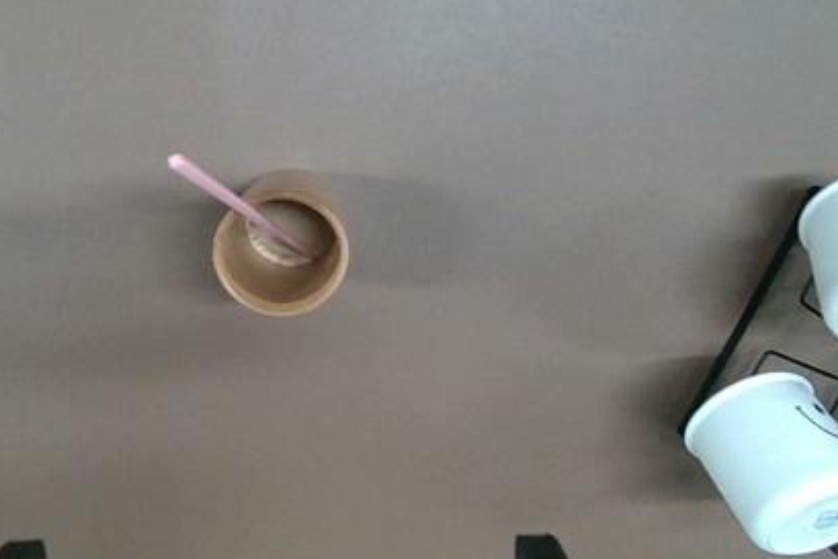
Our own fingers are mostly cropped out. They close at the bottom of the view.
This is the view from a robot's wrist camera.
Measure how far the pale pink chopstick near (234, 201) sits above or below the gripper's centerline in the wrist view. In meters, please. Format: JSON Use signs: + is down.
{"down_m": -0.057}

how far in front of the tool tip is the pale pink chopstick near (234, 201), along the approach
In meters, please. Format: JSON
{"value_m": 0.301}

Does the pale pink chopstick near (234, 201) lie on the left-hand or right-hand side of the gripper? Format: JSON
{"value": "left"}

